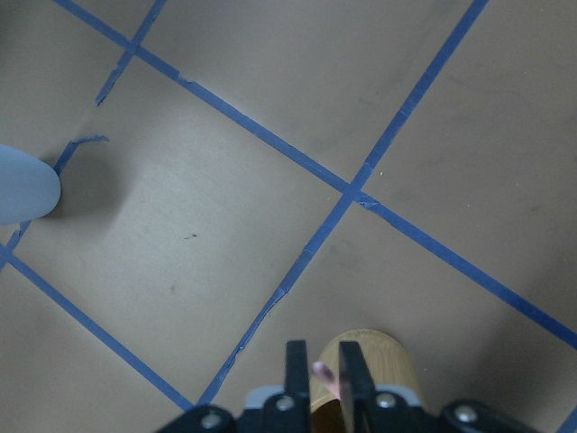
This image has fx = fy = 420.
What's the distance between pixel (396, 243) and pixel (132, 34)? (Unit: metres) 0.307 m.
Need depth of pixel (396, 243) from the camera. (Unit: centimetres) 34.3 cm.
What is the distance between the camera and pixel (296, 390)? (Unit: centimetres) 12.2 cm.
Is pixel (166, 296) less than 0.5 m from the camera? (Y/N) Y.
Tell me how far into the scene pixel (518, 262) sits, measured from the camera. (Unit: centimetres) 32.5 cm.
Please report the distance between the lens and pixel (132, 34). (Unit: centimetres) 39.2 cm.
